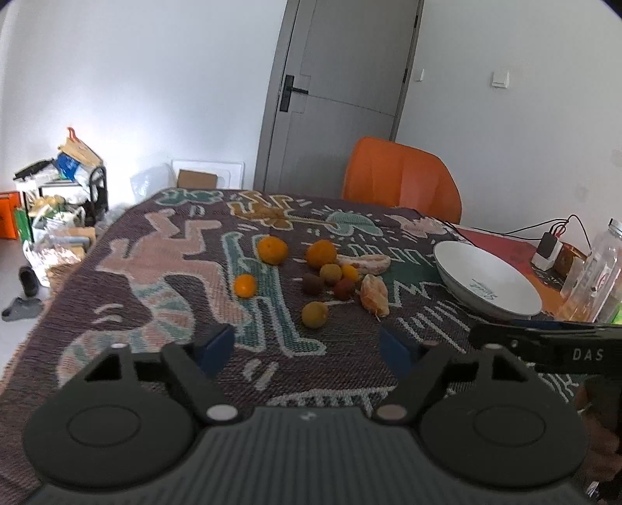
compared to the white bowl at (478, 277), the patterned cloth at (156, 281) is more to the left in this shot.
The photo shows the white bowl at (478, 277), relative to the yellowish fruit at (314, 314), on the right.
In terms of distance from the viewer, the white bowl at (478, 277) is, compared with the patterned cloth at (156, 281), farther.
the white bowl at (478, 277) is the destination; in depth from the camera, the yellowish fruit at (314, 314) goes farther
